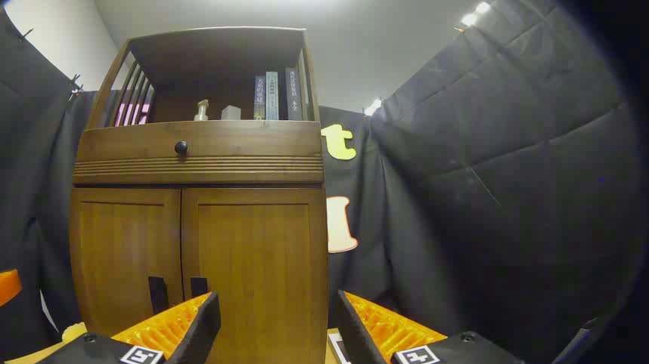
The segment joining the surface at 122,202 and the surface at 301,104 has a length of 21 in.
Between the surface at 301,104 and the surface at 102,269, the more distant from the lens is the surface at 301,104.
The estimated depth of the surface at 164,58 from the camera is 24 in.
